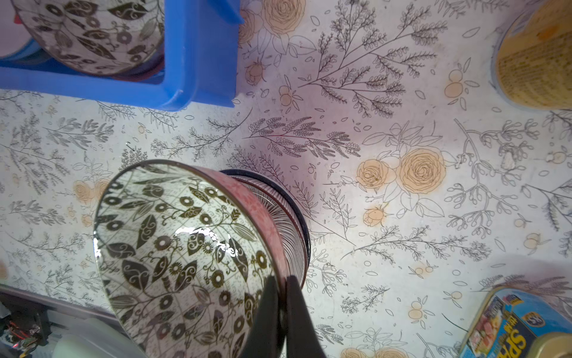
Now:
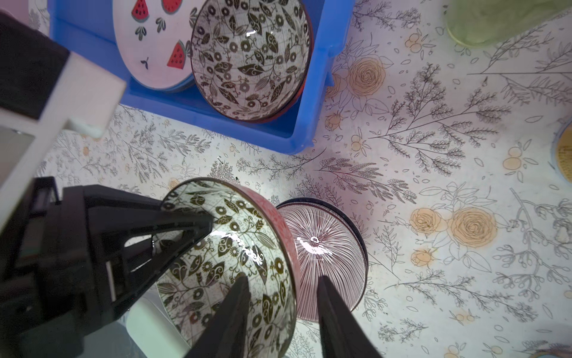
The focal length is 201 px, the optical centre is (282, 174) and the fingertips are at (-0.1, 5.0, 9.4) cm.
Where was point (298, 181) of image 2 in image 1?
[228, 156]
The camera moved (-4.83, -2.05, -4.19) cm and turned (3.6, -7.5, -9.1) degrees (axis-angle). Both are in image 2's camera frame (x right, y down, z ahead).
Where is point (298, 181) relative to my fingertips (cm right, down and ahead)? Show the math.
In image 1: (228, 156)
Lens distortion: small
Corrected for the turn = (228, 156) rotated by (-3.6, 7.5, 9.1) degrees = (258, 163)
Parallax in x = 258 − 298 = -40 px
Pixels from centre = 258 − 282 = -24 px
Depth = (focal length × move right − pixels from centre × move ahead) ÷ parallax = (201 × (-4.83) − (-24) × (-4.19)) ÷ (-40) = (-970.83 − 100.56) ÷ (-40) = -1071.39 ÷ (-40) = 26.8 cm
Right of the camera = (x − centre x) × depth ÷ focal length = (298 − 282) × 26.8 ÷ 201 = 2.1 cm
Down from the camera = (y − centre y) × depth ÷ focal length = (181 − 174) × 26.8 ÷ 201 = 0.9 cm
Offset = (right, down, depth) − fingertips = (2.1, 0.9, 26.8) − (-0.1, 5.0, 9.4) = (2.2, -4.1, 17.4) cm
Would the fingertips close on that exact spot? no
